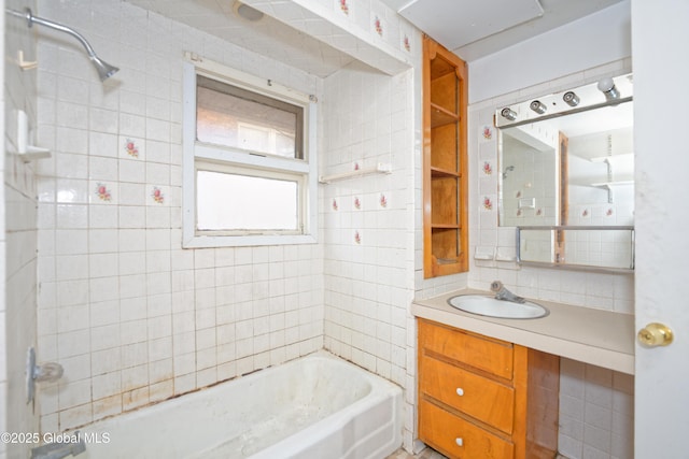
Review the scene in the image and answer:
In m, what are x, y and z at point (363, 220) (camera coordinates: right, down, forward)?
(0.12, -0.05, 1.92)

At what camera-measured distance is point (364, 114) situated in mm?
1911

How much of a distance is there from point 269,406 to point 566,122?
2.32 metres

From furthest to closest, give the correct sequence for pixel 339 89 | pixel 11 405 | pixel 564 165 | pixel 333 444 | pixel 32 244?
pixel 339 89, pixel 564 165, pixel 333 444, pixel 32 244, pixel 11 405

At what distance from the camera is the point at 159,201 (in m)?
1.55

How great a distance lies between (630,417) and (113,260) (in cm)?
253

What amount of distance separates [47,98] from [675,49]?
220cm

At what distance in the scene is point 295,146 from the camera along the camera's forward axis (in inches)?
84.7

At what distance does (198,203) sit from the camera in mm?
1735

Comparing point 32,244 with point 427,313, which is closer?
point 32,244

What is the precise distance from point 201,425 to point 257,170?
146 cm

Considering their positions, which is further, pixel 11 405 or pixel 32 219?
pixel 32 219

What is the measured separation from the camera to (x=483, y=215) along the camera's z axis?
193 cm

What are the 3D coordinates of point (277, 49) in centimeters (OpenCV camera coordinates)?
(-41, -109, 186)

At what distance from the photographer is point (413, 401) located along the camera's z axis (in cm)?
166

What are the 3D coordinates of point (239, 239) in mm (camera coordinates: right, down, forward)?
(-620, 57, 1812)

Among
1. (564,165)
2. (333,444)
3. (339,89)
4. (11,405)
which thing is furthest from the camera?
(339,89)

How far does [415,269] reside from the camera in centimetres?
166

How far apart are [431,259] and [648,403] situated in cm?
98

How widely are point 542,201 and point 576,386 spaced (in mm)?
985

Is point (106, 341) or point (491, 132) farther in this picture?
point (491, 132)

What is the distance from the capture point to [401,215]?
1703mm

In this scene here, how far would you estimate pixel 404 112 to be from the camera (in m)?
1.68
